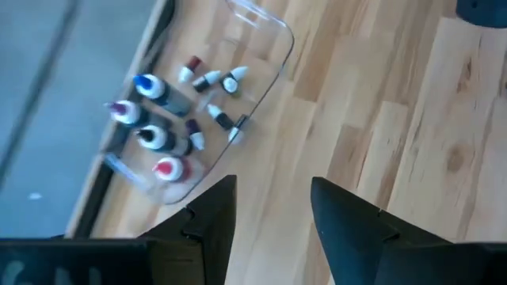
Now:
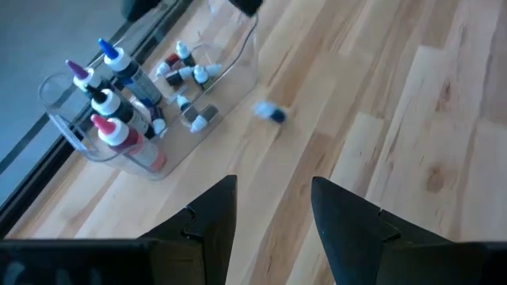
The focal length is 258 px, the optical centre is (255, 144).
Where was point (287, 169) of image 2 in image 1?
[323, 164]
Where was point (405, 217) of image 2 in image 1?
[429, 196]
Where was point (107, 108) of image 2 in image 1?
[156, 145]
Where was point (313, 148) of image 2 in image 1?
[344, 141]
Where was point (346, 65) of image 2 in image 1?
[368, 48]
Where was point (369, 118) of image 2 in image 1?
[394, 105]
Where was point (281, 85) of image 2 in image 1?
[305, 78]
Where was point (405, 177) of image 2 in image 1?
[429, 161]
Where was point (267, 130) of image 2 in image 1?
[298, 127]
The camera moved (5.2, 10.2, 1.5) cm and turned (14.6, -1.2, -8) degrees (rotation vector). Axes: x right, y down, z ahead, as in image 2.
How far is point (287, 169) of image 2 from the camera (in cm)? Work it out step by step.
In image 1: (323, 164)
Lens distortion: small
Corrected for the turn = (323, 164) rotated by (-14.6, 1.2, 8) degrees = (325, 244)
Disparity in y = 244 - 169 = 75 px
Pixels from centre = 244 - 144 = 100 px
Depth = (focal length * move down - pixels from centre * move ahead) / disparity = (258 * 10.2 - 100 * 1.5) / 75 = (2631.6 - 150) / 75 = 2481.6 / 75 = 33.1 cm
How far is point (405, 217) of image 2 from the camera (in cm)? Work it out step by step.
In image 1: (429, 196)
Lens distortion: small
Corrected for the turn = (429, 196) rotated by (-14.6, 1.2, 8) degrees = (441, 299)
Disparity in y = 299 - 217 = 82 px
Pixels from centre = 299 - 144 = 155 px
Depth = (focal length * move down - pixels from centre * move ahead) / disparity = (258 * 10.2 - 155 * 1.5) / 82 = (2631.6 - 232.5) / 82 = 2399.1 / 82 = 29.3 cm
